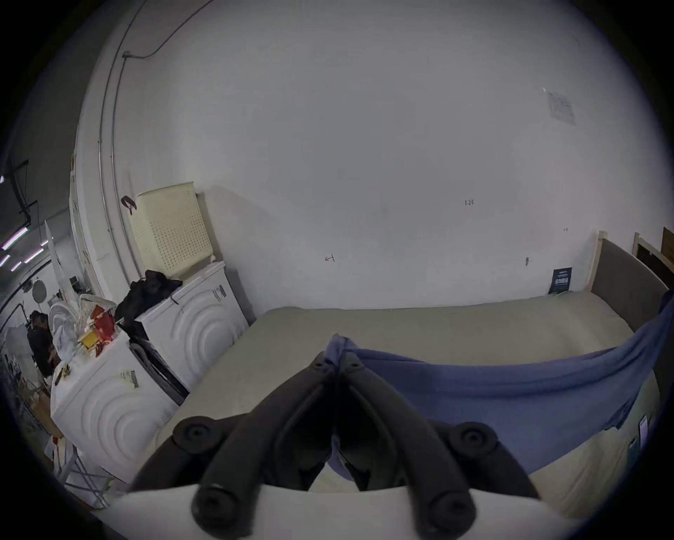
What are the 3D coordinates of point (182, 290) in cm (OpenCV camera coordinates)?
(-70.4, 8.8, 72.3)

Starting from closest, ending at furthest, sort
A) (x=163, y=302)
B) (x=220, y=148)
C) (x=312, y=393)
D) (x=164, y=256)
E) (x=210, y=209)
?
(x=312, y=393) → (x=163, y=302) → (x=164, y=256) → (x=220, y=148) → (x=210, y=209)

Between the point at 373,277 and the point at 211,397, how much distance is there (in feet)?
2.84

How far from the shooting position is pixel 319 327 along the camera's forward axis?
889 millimetres

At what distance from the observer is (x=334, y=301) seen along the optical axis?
40.82 inches

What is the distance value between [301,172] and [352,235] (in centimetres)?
36.3

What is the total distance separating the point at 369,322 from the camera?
85.2 centimetres

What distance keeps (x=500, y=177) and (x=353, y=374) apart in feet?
3.03

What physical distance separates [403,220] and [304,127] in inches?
23.04

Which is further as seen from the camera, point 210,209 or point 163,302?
point 210,209

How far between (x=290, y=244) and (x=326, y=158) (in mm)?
438

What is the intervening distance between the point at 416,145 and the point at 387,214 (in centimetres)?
31.3

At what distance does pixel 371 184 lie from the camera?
0.75 m

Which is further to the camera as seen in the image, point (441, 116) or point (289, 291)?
point (289, 291)

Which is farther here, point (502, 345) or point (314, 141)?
point (314, 141)

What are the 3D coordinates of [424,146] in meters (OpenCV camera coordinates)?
(0.337, -0.480, 0.624)

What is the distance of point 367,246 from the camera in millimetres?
863

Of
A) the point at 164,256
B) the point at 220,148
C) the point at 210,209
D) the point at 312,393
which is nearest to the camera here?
the point at 312,393

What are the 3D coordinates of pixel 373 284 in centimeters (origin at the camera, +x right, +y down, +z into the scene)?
(17.1, 6.4, 93.3)

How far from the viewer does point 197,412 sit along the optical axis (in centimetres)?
48.3

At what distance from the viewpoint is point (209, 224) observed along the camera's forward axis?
1050 mm

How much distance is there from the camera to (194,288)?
2.590 ft

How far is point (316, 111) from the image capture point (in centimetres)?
66.1
